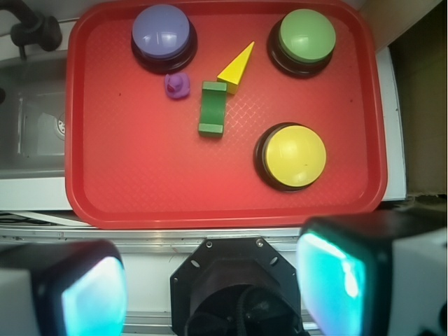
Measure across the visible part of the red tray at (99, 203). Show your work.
True size ≈ 41.6 cm
Edge pixels: (66, 114), (381, 114)
Apparent size = 381 - 66 = 315 px
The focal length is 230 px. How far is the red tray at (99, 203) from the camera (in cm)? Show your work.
Distance = focal length * true size / apparent size = 230 * 41.6 / 315 = 30.4 cm
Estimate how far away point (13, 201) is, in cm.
30.8
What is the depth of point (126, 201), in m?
0.301
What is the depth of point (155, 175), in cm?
30.0
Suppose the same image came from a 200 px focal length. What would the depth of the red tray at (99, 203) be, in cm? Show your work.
Distance = focal length * true size / apparent size = 200 * 41.6 / 315 = 26.4 cm
